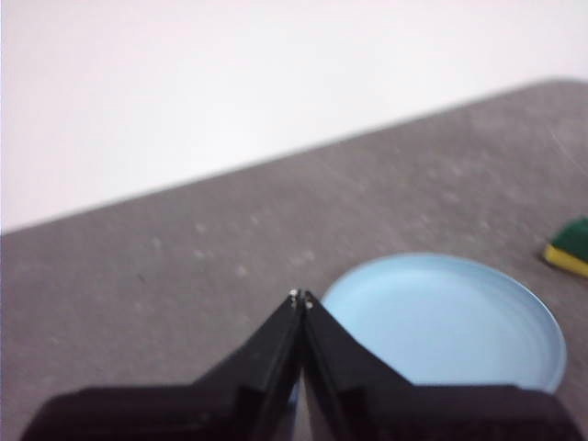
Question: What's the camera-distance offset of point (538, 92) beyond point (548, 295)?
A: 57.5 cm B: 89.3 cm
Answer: A

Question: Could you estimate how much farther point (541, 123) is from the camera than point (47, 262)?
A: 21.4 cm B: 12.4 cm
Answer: A

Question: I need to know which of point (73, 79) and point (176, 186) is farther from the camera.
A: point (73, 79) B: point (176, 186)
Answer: B

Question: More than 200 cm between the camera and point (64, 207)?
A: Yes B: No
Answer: B

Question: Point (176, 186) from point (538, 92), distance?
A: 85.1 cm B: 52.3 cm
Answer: A

